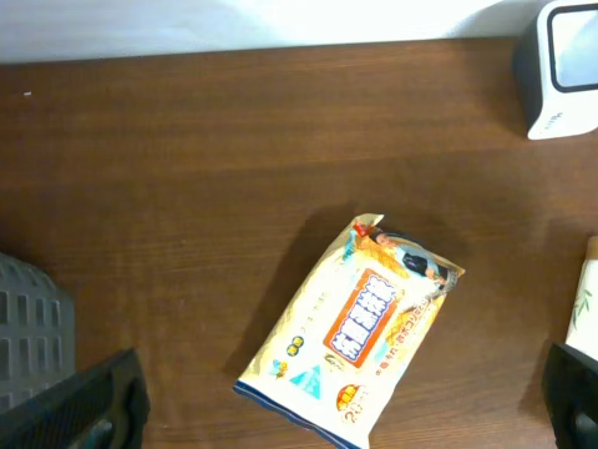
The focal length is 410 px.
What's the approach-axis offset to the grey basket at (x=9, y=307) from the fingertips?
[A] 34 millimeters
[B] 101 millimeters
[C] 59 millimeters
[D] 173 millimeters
[D] 173 millimeters
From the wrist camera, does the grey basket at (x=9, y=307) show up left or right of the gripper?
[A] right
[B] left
[B] left
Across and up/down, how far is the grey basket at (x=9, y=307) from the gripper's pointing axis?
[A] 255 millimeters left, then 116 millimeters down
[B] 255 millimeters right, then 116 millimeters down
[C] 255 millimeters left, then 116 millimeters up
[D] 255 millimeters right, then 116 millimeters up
[A] 255 millimeters left, then 116 millimeters down
